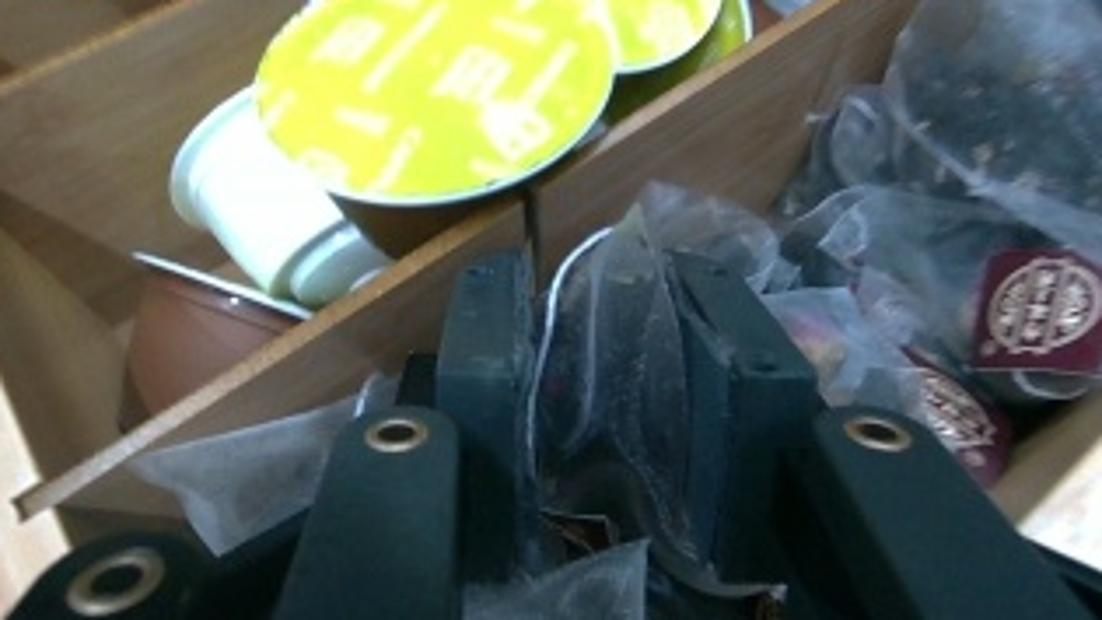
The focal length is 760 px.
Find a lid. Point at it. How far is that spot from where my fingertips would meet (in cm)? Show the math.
Where the fingertips would meet: at (583, 306), depth: about 11.2 cm
Lid: at (435, 78), depth: about 10.7 cm
Ahead = object depth - fingertip depth = 10.7 - 11.2 = -0.5 cm
Right of the fingertips: about -2.1 cm
Down from the fingertips: about -3.2 cm
Straight-line distance = sqrt(ahead^2 + right^2 + down^2) = sqrt((-0.5)^2 + (-2.1)^2 + (-3.2)^2) = 3.9 cm
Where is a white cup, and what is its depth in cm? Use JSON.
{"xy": [243, 194], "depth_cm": 13.6}
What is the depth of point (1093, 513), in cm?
8.0
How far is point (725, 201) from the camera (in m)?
0.154
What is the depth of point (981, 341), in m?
0.117
